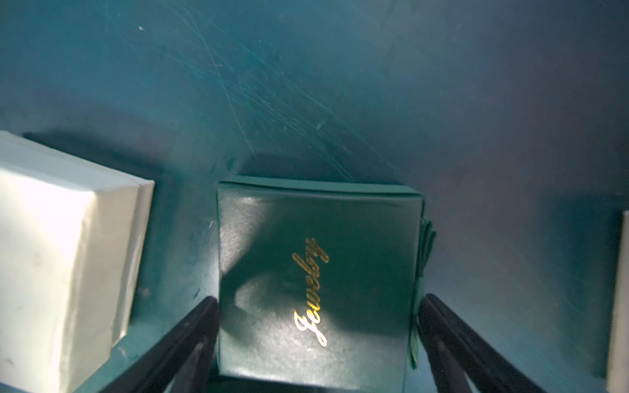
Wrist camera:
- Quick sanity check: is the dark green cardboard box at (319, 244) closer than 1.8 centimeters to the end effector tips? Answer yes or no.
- no
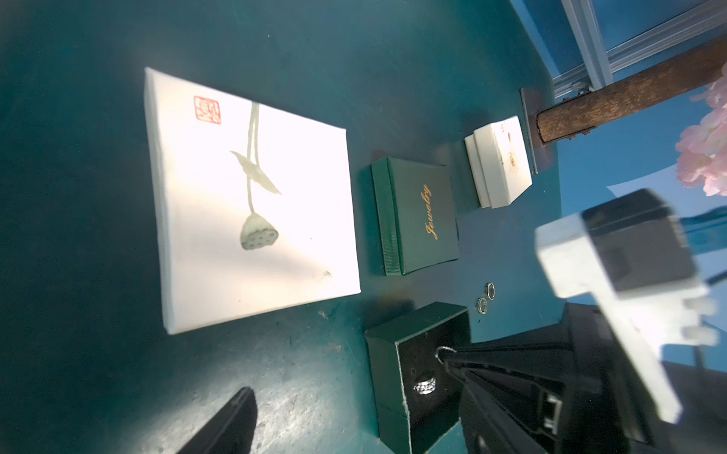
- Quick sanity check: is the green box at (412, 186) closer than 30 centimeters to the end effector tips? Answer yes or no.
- yes
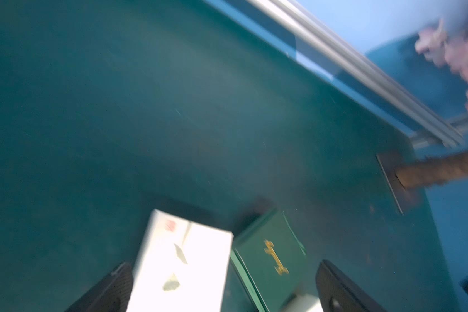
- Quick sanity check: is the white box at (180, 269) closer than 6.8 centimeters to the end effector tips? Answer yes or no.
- no
